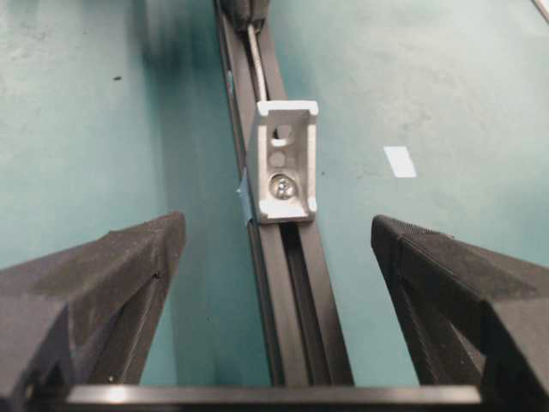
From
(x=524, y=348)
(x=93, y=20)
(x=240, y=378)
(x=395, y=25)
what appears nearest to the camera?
(x=524, y=348)

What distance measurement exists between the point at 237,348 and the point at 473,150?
0.496 feet

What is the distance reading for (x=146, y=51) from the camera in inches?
10.55

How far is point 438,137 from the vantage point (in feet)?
0.862

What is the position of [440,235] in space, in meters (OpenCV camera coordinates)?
(0.045, 0.009, 0.139)

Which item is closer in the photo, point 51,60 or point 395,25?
point 51,60

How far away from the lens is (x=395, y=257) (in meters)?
0.142

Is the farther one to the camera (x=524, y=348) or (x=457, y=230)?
(x=457, y=230)

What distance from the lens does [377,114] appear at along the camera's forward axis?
266mm

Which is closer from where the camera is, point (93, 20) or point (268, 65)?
point (268, 65)

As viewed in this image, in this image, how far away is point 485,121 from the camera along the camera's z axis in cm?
27.4

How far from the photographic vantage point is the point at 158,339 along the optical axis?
18.5 cm

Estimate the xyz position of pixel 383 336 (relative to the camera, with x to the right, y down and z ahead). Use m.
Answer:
(0.043, 0.049, 0.198)

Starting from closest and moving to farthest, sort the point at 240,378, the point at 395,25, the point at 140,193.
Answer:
the point at 240,378 < the point at 140,193 < the point at 395,25

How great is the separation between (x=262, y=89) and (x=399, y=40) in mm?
129

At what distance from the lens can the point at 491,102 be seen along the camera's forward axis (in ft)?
0.930

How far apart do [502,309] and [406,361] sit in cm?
10.7

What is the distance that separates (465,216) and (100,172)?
0.155 m

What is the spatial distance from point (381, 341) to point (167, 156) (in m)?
0.114

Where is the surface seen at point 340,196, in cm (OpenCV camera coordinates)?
(3.2, -0.3, 23.3)

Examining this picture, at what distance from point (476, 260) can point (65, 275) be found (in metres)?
0.084

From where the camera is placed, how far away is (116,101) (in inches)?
9.67

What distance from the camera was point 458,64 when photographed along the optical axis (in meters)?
0.299
